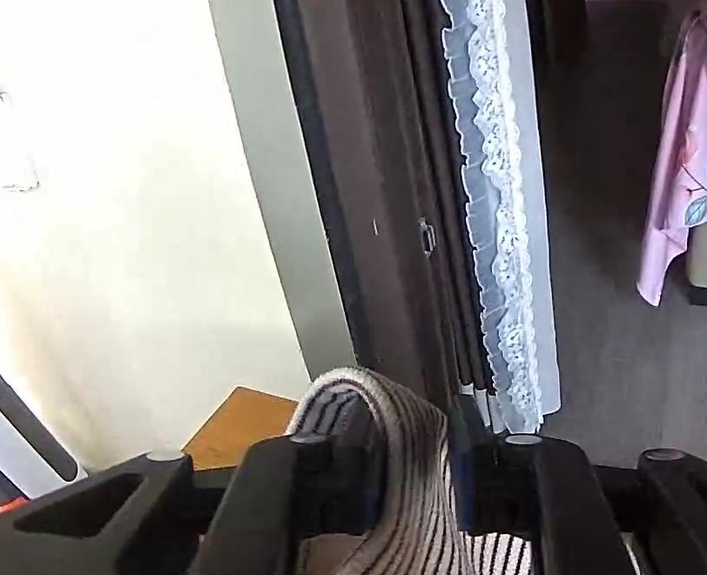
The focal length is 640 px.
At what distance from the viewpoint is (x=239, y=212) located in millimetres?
558

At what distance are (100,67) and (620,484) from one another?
572 mm

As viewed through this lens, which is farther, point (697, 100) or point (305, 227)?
point (697, 100)

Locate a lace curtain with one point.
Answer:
[482, 84]

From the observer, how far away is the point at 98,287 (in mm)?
734

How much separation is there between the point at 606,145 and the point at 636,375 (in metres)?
1.074

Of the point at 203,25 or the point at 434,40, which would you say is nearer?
the point at 203,25

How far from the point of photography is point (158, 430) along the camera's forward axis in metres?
0.861

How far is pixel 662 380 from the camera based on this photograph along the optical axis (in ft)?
3.440

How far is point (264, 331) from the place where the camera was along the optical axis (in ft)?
2.066

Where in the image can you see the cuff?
(395, 450)

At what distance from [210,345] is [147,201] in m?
0.170

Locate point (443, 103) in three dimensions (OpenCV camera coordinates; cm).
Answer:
(10.2, -21.2, 72.4)

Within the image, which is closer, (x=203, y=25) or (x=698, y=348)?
(x=203, y=25)

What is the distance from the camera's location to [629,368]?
109.2 centimetres

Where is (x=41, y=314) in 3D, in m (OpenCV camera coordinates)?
(-0.445, 0.043, 0.850)

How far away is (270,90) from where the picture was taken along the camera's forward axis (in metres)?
0.534

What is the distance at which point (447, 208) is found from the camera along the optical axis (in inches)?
29.52

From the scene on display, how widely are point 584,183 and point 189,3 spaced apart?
147.4cm
